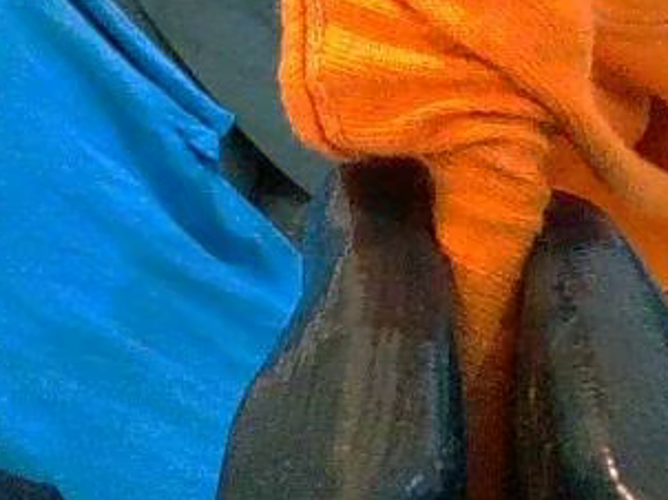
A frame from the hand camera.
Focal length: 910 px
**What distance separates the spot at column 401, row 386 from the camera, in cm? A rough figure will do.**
6 centimetres

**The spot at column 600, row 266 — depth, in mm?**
69 millimetres

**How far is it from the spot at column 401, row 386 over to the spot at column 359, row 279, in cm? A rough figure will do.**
1 centimetre

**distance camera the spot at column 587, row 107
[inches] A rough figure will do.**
3 inches

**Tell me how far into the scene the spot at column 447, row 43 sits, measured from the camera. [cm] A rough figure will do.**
7 centimetres

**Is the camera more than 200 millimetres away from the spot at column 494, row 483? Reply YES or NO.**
NO

